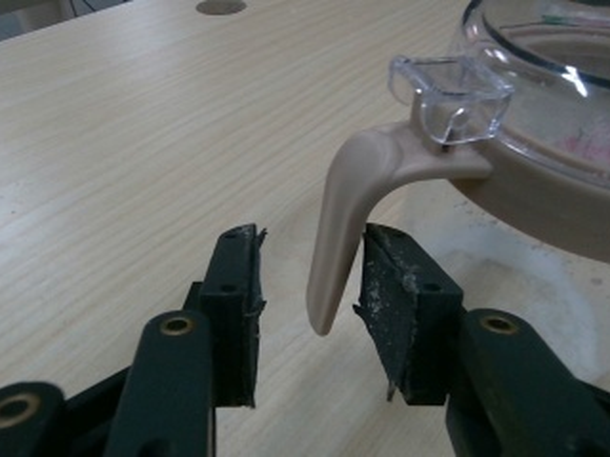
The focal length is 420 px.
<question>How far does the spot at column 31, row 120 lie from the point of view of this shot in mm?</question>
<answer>About 254 millimeters from the camera.</answer>
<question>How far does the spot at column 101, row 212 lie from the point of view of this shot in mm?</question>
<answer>About 199 millimeters from the camera.</answer>
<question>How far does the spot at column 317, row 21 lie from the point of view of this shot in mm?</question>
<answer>About 371 millimeters from the camera.</answer>
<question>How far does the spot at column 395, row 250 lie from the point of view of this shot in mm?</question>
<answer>About 93 millimeters from the camera.</answer>
